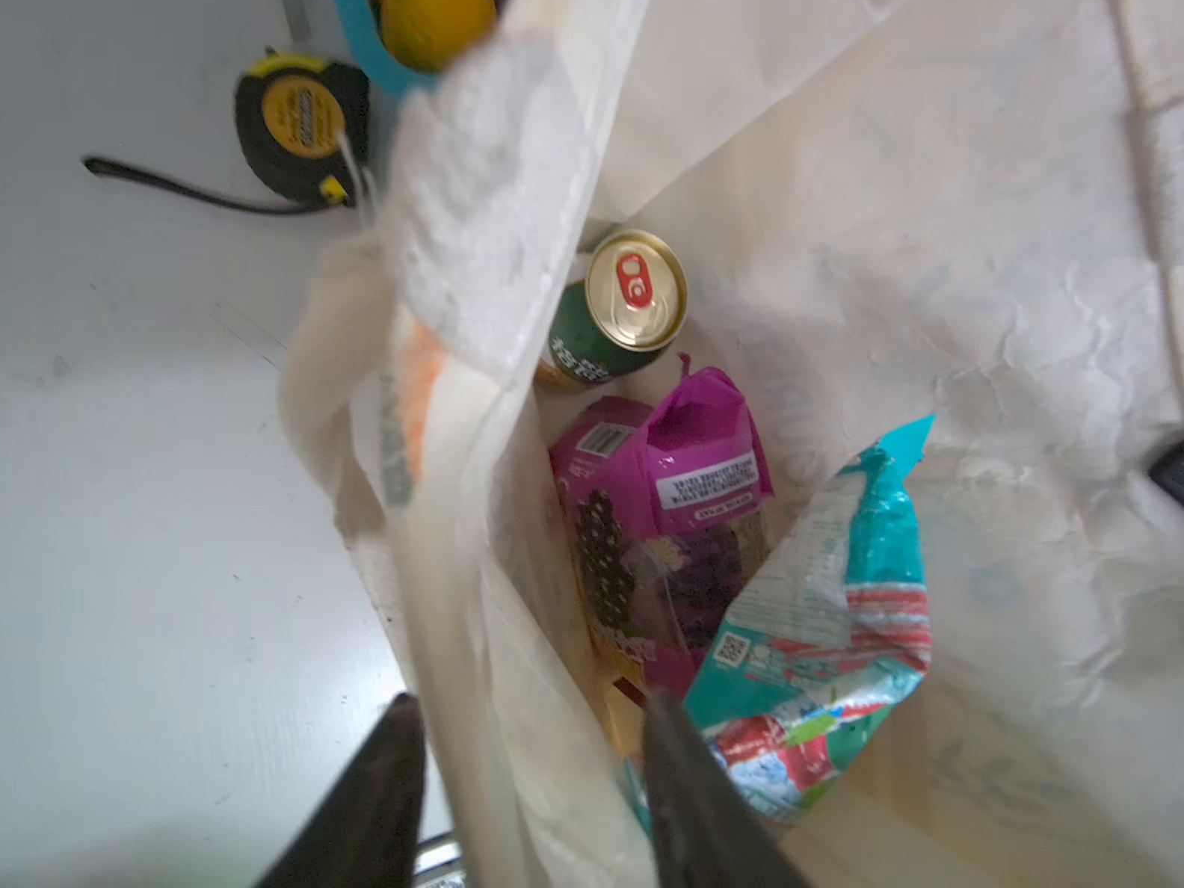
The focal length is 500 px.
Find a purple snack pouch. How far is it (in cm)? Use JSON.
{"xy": [660, 475], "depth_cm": 22.0}
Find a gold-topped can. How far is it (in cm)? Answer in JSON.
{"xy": [620, 316], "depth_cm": 23.6}
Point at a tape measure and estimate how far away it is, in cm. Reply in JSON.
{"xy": [301, 98], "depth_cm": 27.5}
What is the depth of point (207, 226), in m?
0.292
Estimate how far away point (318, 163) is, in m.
0.279
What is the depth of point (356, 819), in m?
0.064
